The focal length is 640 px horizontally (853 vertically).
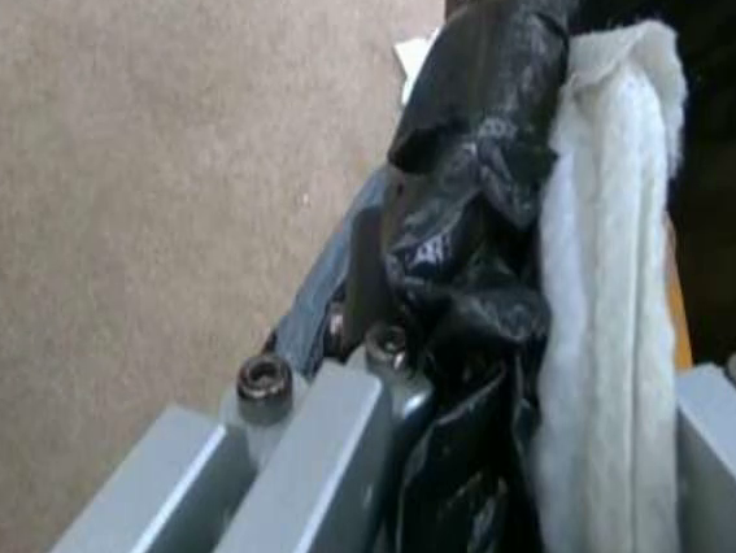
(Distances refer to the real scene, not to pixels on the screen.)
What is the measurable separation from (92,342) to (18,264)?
0.063 m

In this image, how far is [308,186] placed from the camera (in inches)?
23.09

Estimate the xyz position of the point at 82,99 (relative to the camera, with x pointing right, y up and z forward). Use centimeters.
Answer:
(-22.5, 10.6, 50.3)

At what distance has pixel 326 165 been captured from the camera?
60.5 cm

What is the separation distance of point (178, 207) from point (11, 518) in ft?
0.657

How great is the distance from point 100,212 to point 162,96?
0.102 meters

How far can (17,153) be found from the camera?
465 mm

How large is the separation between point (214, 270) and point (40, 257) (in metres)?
0.122

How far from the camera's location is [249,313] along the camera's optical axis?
1.690 ft

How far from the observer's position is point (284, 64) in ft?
2.039

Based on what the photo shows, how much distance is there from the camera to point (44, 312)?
44.0 centimetres

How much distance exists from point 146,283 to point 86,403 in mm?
78

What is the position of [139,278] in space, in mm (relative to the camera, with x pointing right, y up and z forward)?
(-169, 0, 480)

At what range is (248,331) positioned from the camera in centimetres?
50.9

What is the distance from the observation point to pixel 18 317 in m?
0.432

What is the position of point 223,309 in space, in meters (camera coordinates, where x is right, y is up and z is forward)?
(-0.112, -0.019, 0.505)

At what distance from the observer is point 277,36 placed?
629 millimetres

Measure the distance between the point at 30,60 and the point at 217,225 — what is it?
0.170 metres
